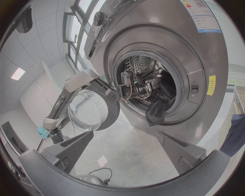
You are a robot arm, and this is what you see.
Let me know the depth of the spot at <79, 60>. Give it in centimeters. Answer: It's 217.3 centimeters away.
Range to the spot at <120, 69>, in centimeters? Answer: Approximately 31.4 centimeters.
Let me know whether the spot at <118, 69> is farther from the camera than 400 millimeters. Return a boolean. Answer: false
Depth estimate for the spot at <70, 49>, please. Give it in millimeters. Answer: That's 2193 millimeters.
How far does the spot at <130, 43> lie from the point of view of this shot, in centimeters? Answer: 16.9 centimeters from the camera.
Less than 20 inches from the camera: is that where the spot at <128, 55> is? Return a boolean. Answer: true
